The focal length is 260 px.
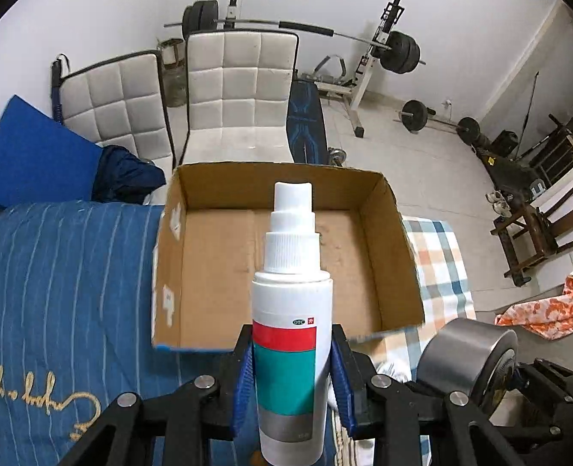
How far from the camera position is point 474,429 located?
0.046 metres

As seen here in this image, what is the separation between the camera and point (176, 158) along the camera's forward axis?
0.953 m

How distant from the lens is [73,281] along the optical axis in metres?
0.341

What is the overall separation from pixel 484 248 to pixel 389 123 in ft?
4.218

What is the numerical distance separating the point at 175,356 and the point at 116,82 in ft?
2.713

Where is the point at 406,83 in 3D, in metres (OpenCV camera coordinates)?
(1.063, -1.386, 1.925)

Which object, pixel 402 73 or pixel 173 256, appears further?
pixel 402 73

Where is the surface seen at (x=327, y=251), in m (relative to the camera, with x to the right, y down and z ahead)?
(0.071, 0.032, 0.451)

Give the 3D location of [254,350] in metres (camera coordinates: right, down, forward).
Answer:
(-0.013, 0.049, 0.101)

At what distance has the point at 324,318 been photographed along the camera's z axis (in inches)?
3.75

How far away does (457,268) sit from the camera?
0.494m

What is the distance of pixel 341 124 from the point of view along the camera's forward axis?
1850 millimetres

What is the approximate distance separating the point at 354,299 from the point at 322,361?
0.342 meters

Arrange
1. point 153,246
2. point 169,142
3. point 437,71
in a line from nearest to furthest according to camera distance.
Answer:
point 153,246 → point 169,142 → point 437,71

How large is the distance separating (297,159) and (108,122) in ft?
3.181

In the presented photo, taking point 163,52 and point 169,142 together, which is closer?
point 169,142

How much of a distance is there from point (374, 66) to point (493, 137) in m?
1.788

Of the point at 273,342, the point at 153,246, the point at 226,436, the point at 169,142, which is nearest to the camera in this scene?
the point at 226,436

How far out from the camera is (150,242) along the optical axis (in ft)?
1.335

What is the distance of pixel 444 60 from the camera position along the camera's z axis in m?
1.631

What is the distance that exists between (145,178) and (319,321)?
2.875 ft

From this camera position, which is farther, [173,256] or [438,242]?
[438,242]

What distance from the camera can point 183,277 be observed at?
1.268ft
